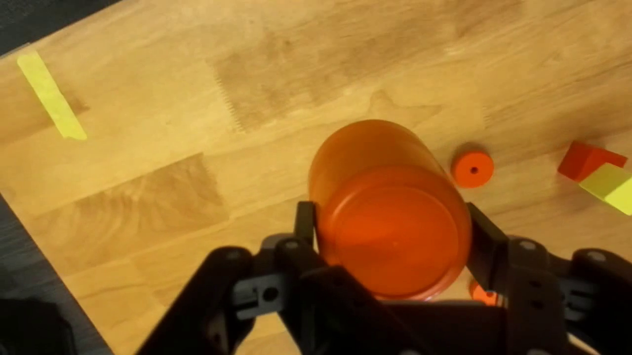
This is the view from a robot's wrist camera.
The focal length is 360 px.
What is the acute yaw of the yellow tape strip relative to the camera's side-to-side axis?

68 degrees

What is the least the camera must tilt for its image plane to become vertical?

71 degrees

